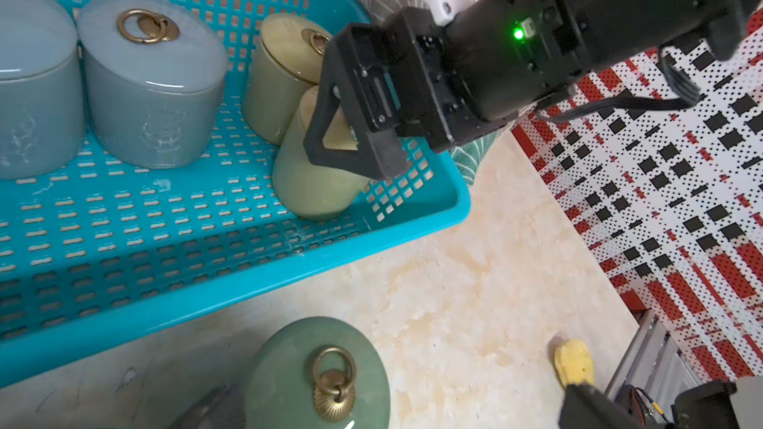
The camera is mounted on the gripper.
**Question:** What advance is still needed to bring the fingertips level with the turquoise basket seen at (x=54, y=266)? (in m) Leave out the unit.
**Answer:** 0.109

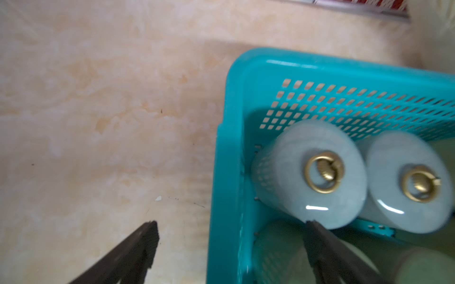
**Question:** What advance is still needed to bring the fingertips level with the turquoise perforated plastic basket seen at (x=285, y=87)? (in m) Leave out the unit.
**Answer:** 0.091

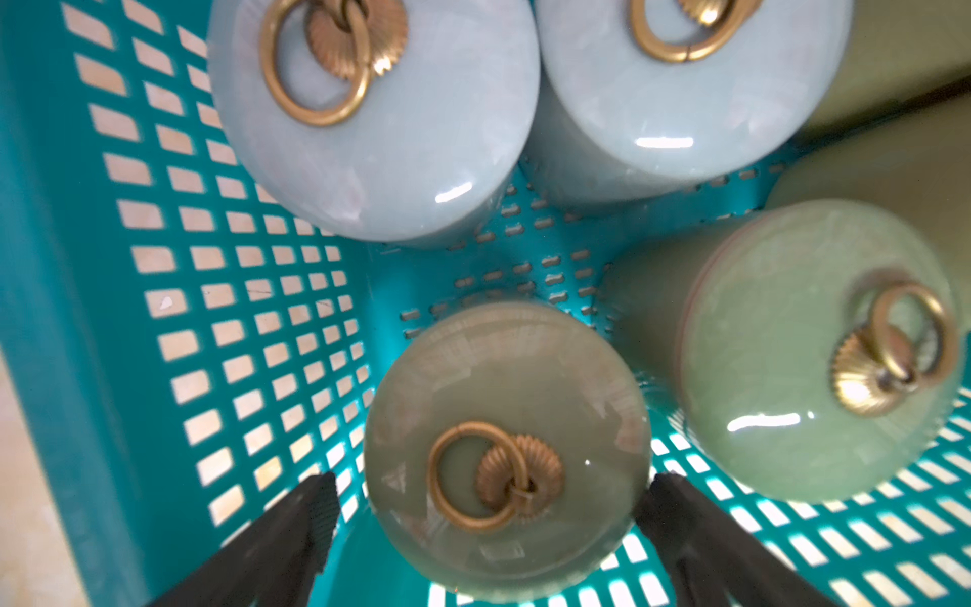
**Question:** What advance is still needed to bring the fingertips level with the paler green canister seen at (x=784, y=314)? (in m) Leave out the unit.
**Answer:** 0.012

